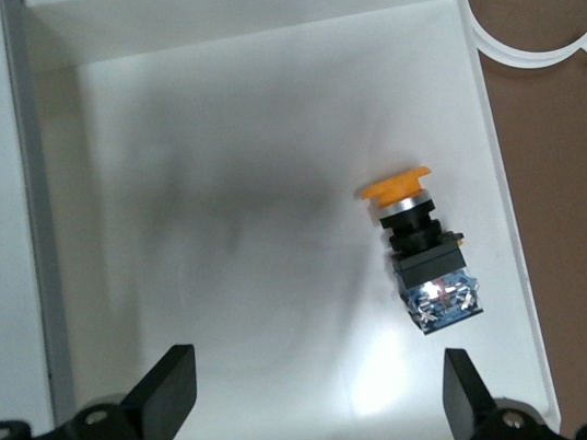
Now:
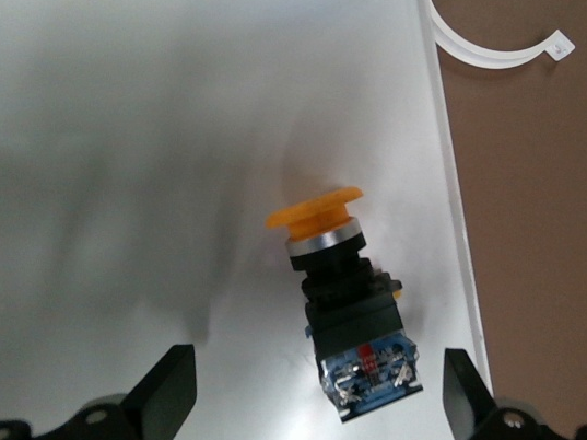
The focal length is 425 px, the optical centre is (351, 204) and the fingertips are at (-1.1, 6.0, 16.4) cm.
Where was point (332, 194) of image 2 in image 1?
[408, 172]
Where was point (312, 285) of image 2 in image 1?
[396, 238]
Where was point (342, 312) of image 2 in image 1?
[420, 256]
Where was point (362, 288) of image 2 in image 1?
[433, 238]
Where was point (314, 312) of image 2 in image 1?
[399, 257]
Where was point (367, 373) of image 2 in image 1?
[441, 299]
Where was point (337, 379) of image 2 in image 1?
[419, 303]
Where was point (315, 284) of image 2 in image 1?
[399, 237]
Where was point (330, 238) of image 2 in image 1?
[408, 203]
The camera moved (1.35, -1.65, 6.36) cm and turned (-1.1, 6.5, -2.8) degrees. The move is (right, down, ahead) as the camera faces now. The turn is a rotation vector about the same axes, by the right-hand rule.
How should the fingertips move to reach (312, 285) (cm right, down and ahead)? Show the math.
Match in image 1: (396, 238)
Lens distortion: small
Without the rotation = (396, 238) rotated by (1.1, -6.5, 2.8) degrees = (346, 231)
Disparity in y = 231 − 285 = -54 px
Pixels from centre = 231 − 204 = 27 px
Depth = (focal length × move down − pixels from centre × move ahead) / disparity = (425 × (-1.65) − 27 × 6.36) / (-54) = (-701.25 − 171.72) / (-54) = -872.97 / (-54) = 16.2 cm
Right of the camera = (x − centre x) × depth / focal length = (312 − 351) × 16.2 / 425 = -1.5 cm
Down from the camera = (y − centre y) × depth / focal length = (285 − 204) × 16.2 / 425 = 3.1 cm
Offset = (right, down, depth) − fingertips = (-1.5, 3.1, 16.2) − (-1.1, 6.0, 16.4) = (-0.4, -2.9, -0.2) cm
Between the fingers? no
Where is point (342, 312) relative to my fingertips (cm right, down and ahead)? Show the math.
Match in image 1: (420, 256)
Lens distortion: small
Without the rotation = (420, 256) rotated by (1.1, -6.5, 2.8) degrees = (369, 249)
Disparity in y = 249 − 312 = -63 px
Pixels from centre = 249 − 204 = 45 px
Depth = (focal length × move down − pixels from centre × move ahead) / disparity = (425 × (-1.65) − 45 × 6.36) / (-63) = (-701.25 − 286.2) / (-63) = -987.45 / (-63) = 15.7 cm
Right of the camera = (x − centre x) × depth / focal length = (342 − 351) × 15.7 / 425 = -0.3 cm
Down from the camera = (y − centre y) × depth / focal length = (312 − 204) × 15.7 / 425 = 4.0 cm
Offset = (right, down, depth) − fingertips = (-0.3, 4.0, 15.7) − (-1.1, 6.0, 16.4) = (0.8, -2.0, -0.7) cm
Between the fingers? no
